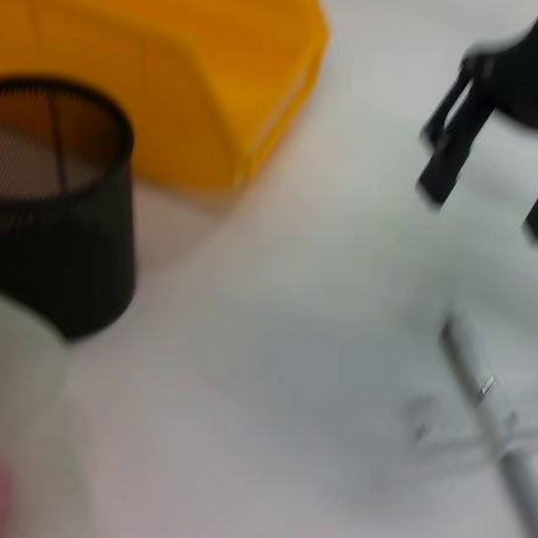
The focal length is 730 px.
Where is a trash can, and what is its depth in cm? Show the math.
Position in the image: (54, 141)
Endpoints: (55, 80), (55, 324)
Apparent size = 324 − 80 = 244 px
True size ≈ 11.2 cm
Depth = focal length × true size ÷ apparent size = 730 × 11.2 ÷ 244 = 33.5 cm
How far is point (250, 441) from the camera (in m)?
0.343
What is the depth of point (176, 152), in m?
0.416
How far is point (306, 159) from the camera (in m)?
0.479
